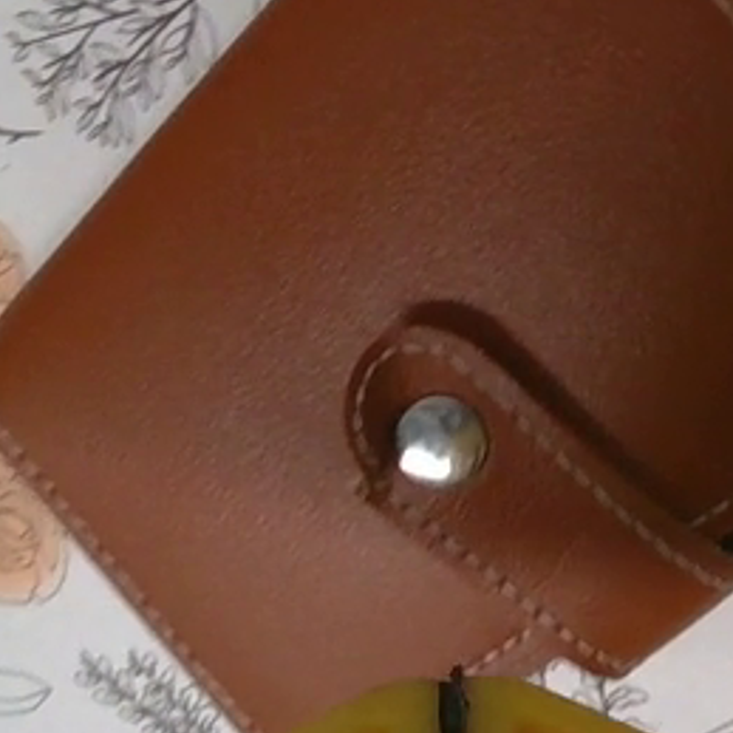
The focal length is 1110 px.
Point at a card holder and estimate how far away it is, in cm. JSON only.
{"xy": [485, 202], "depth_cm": 11.0}
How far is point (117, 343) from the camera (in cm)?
13.1
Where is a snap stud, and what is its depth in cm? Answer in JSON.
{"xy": [434, 442], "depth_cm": 11.5}
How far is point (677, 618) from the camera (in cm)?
11.6
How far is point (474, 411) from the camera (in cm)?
11.4
